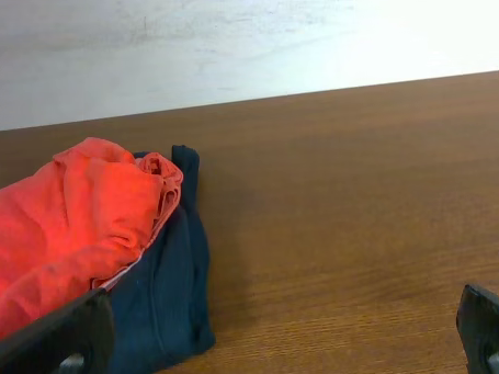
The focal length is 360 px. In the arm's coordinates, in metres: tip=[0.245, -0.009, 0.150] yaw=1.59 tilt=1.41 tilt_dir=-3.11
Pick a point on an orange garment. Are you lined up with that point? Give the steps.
Orange garment: at (44, 240)
Where the gripper would land if lowered straight down: below the picture
Error right in the picture: about -0.195 m
Error up in the picture: about 0.135 m
Picture right, in the arm's axes = (cos(yaw), sin(yaw)) = (cos(1.59), sin(1.59)) = (-0.019, 1.000)
Picture up, in the arm's axes = (-sin(yaw), cos(yaw)) = (-1.000, -0.019)
Move = error right * picture right + error up * picture up = -0.195 * (-0.019, 1.000) + 0.135 * (-1.000, -0.019) = (-0.131, -0.198) m
Target = tip + move = (0.245, -0.009) + (-0.131, -0.198) = (0.114, -0.207) m
Length of the move = sqrt((-0.131)^2 + (-0.198)^2) = 0.237 m
Lined up (within 0.02 m)? 0.237 >= 0.02, so no
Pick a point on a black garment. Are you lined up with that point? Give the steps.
Black garment: at (163, 333)
Where the gripper would land if lowered straight down: below the picture
Error right in the picture: about -0.084 m
Error up in the picture: about 0.062 m
Picture right, in the arm's axes = (cos(yaw), sin(yaw)) = (cos(1.59), sin(1.59)) = (-0.019, 1.000)
Picture up, in the arm's axes = (-sin(yaw), cos(yaw)) = (-1.000, -0.019)
Move = error right * picture right + error up * picture up = -0.084 * (-0.019, 1.000) + 0.062 * (-1.000, -0.019) = (-0.060, -0.085) m
Target = tip + move = (0.245, -0.009) + (-0.060, -0.085) = (0.185, -0.094) m
Length of the move = sqrt((-0.060)^2 + (-0.085)^2) = 0.104 m
Lined up (within 0.02 m)? 0.104 >= 0.02, so no
